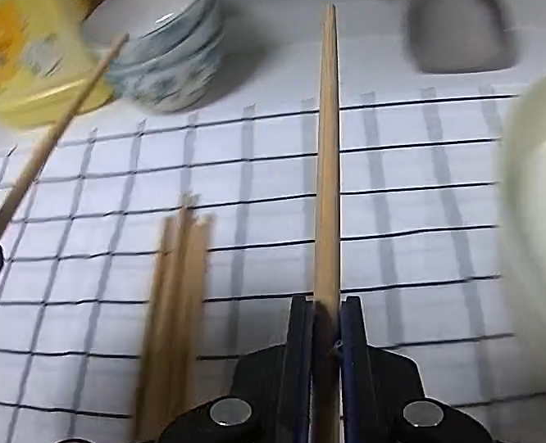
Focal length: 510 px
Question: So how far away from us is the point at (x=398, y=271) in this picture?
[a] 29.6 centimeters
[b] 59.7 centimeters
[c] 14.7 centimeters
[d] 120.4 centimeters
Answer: [a]

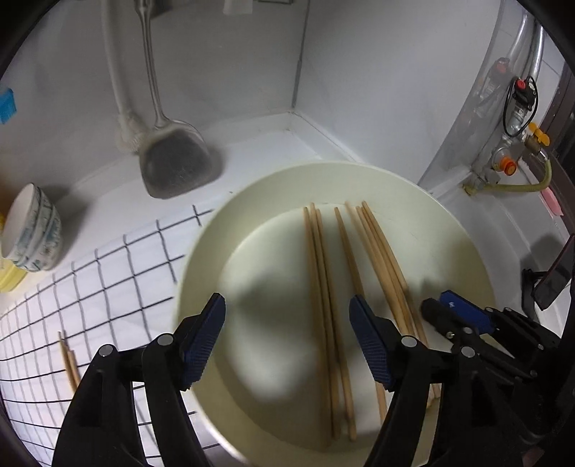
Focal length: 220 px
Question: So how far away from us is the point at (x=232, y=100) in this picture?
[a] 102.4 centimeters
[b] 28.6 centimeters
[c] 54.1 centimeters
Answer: [b]

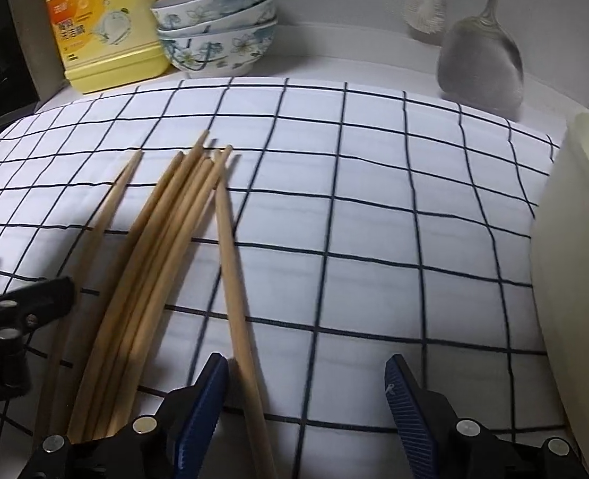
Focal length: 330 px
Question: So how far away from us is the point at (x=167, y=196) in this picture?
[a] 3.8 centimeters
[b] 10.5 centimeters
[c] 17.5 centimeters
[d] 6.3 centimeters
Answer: [c]

